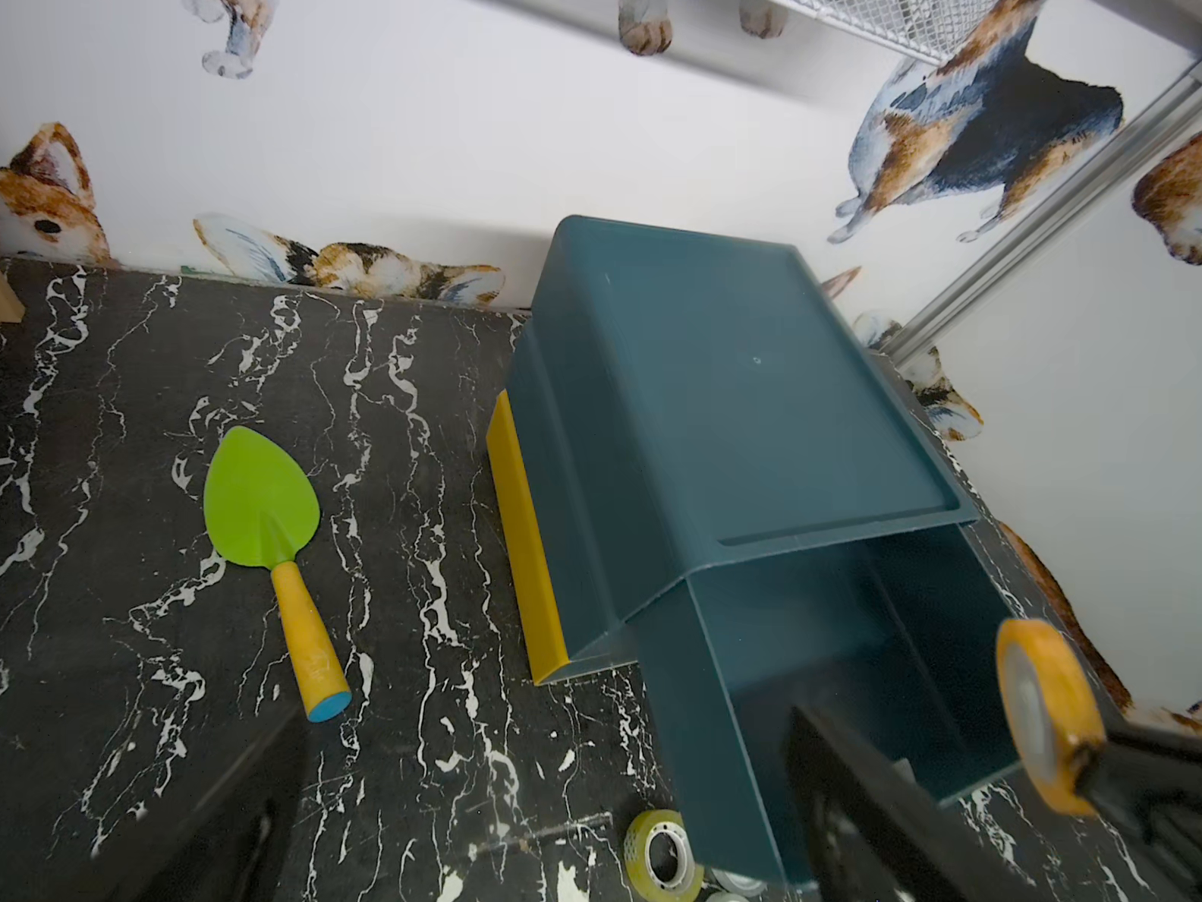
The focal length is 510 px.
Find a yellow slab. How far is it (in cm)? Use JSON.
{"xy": [512, 488], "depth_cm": 39.1}
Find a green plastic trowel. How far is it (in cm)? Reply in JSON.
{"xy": [259, 501], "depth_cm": 37.2}
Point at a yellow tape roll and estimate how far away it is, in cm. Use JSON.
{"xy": [659, 824], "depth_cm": 33.4}
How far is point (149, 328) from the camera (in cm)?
42.5
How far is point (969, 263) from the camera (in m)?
0.709
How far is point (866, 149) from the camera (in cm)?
54.2
